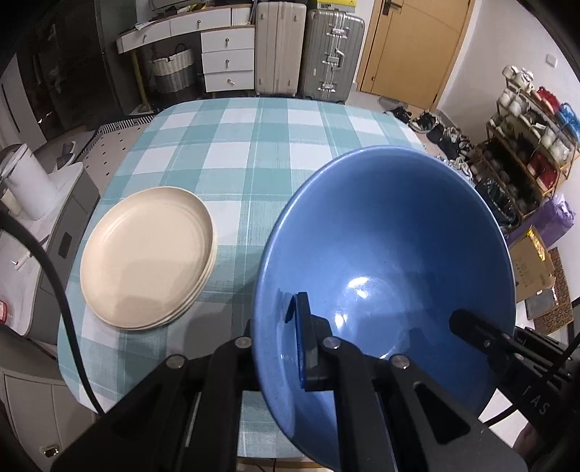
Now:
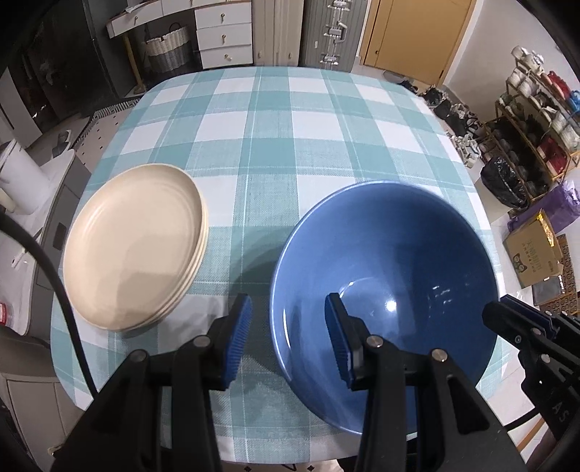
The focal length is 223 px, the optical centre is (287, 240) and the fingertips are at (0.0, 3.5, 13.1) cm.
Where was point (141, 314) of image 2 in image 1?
[154, 316]
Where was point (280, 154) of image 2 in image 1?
[278, 183]
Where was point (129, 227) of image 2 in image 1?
[144, 240]
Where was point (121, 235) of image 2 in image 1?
[136, 246]
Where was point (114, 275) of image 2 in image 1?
[128, 281]
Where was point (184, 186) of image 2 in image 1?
[195, 207]
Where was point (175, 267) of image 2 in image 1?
[186, 278]
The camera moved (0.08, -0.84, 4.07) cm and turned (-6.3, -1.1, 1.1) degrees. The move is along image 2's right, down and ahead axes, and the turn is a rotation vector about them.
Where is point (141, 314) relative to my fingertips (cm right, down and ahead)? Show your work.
In image 1: (154, 316)
Lens distortion: too large to triangulate
Estimated depth ≈ 17.7 cm
Right of the camera ≈ -14.5 cm
Down from the camera ≈ 7.2 cm
From the fingertips = (right, down, depth) − fingertips = (-14.5, 7.2, 17.7) − (0.0, 3.5, 13.1) = (-14.5, 3.7, 4.6) cm
Between the fingers? no
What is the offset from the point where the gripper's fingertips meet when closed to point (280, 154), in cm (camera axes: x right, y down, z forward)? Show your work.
In image 1: (278, 183)
Lens distortion: small
Without the rotation = (278, 183) rotated by (6.3, 1.1, -1.1) degrees = (281, 156)
Parallax in y = 156 − 154 = 2 px, too small to triangulate
Estimated depth ≈ 28.6 cm
Right of the camera ≈ -1.0 cm
Down from the camera ≈ -11.7 cm
From the fingertips = (right, down, depth) − fingertips = (-1.0, -11.7, 28.6) − (0.0, 3.5, 13.1) = (-1.0, -15.2, 15.5) cm
Between the fingers? no
